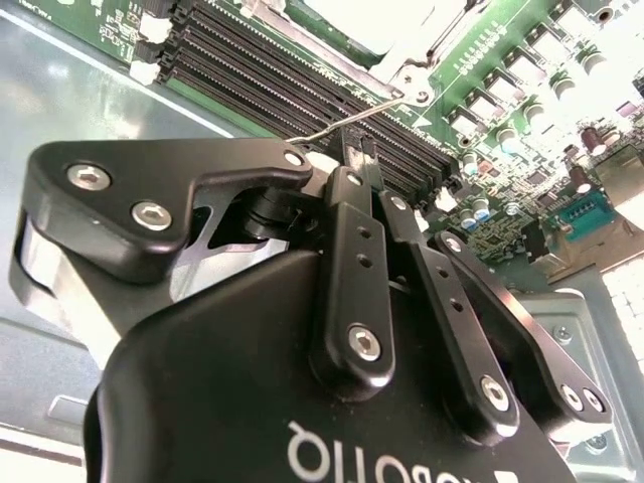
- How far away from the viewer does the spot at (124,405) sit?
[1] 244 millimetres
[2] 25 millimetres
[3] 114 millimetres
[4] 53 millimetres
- 4
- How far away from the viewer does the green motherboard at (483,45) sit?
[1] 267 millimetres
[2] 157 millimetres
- 2
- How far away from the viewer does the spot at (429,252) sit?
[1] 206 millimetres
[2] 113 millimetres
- 2
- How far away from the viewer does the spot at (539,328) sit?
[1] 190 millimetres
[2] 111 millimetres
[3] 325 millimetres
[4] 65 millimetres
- 2
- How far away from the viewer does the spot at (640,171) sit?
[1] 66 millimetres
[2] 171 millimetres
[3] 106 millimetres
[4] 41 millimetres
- 2
